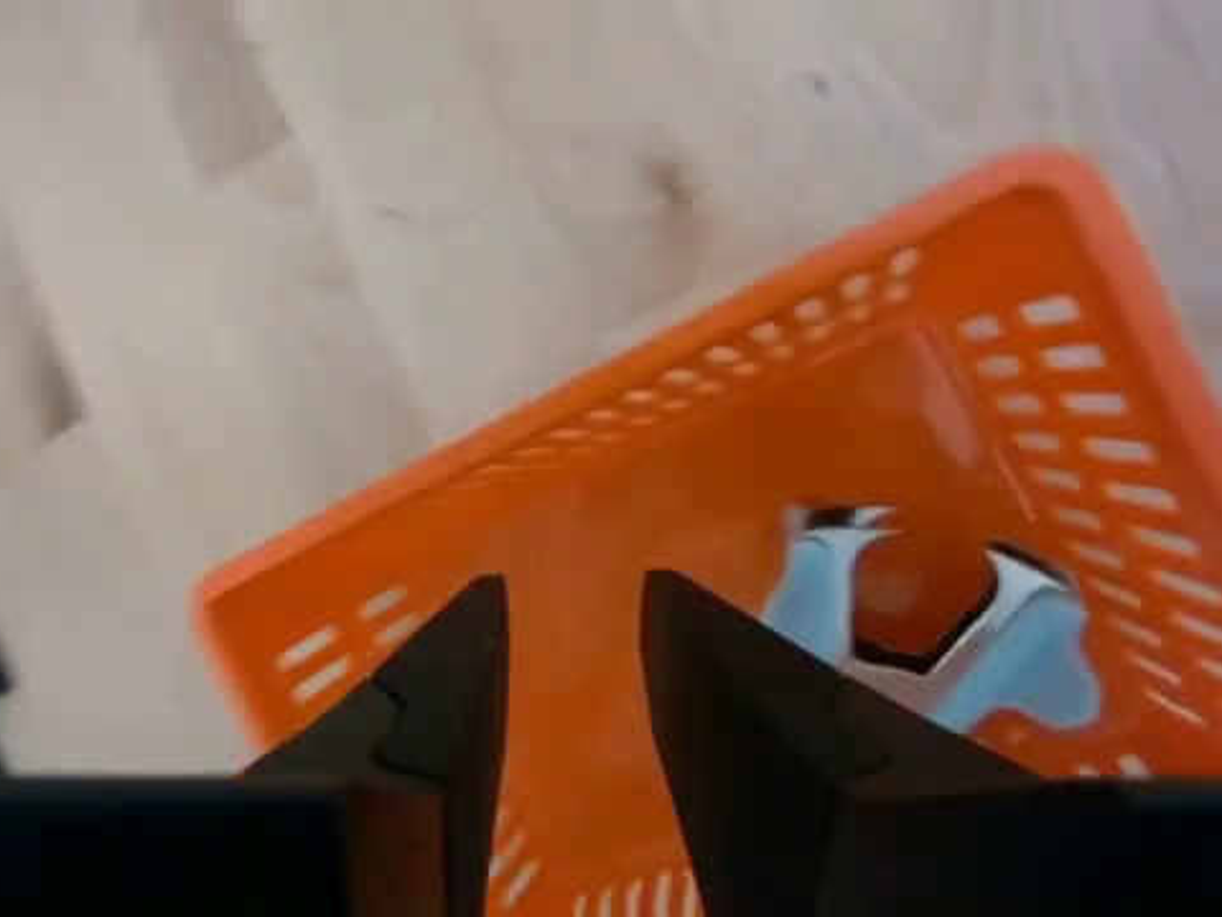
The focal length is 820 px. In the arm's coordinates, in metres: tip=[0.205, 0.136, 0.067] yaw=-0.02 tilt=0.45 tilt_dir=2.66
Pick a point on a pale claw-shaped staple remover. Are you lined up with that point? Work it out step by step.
Pale claw-shaped staple remover: pixel (1022, 666)
Spot straight below the gripper: (677, 497)
Gap right in the image ≈ 0.063 m
Gap up in the image ≈ -0.021 m
Image right, in the arm's axes = (cos(yaw), sin(yaw)) = (cos(-0.02), sin(-0.02)) = (1.000, -0.020)
Image up, in the arm's axes = (-sin(yaw), cos(yaw)) = (0.020, 1.000)
Move = gap right · image right + gap up · image up = 0.063 · (1.000, -0.020) + (-0.021) · (0.020, 1.000) = (0.063, -0.022) m
Goal = tip + move = (0.205, 0.136) + (0.063, -0.022) = (0.268, 0.114) m
Length of the move = √(0.063² + (-0.022)²) = 0.067 m
Lined up (within 0.02 m)? 0.067 ≥ 0.02, so no
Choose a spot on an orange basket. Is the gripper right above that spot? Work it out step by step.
Orange basket: pixel (744, 485)
Spot straight below the gripper: (677, 497)
Gap right in the image ≈ 0.014 m
Gap up in the image ≈ 0.003 m
Image right, in the arm's axes = (cos(yaw), sin(yaw)) = (cos(-0.02), sin(-0.02)) = (1.000, -0.020)
Image up, in the arm's axes = (-sin(yaw), cos(yaw)) = (0.020, 1.000)
Move = gap right · image right + gap up · image up = 0.014 · (1.000, -0.020) + 0.003 · (0.020, 1.000) = (0.014, 0.003) m
Goal = tip + move = (0.205, 0.136) + (0.014, 0.003) = (0.219, 0.139) m
Length of the move = √(0.014² + 0.003²) = 0.014 m
Lined up (within 0.02 m)? 0.014 < 0.02, so yes
